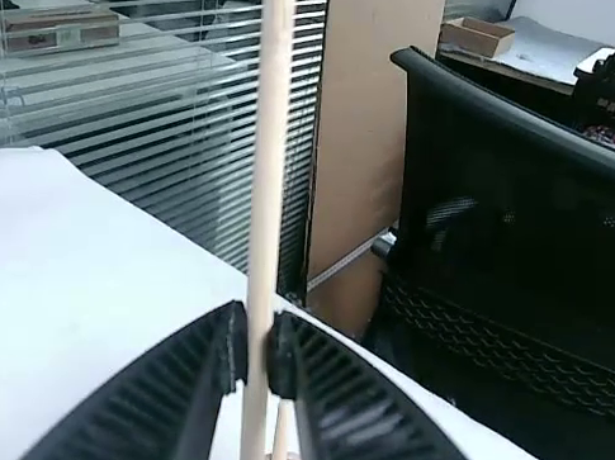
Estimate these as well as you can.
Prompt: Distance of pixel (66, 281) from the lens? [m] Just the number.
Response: 0.479

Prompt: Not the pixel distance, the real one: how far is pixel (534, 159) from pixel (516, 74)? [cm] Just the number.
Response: 100.7

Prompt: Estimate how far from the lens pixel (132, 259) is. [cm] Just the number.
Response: 51.7

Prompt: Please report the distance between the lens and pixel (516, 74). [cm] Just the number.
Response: 145.0

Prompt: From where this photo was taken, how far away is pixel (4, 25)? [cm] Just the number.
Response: 65.0

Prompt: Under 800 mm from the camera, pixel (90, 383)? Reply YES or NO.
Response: YES

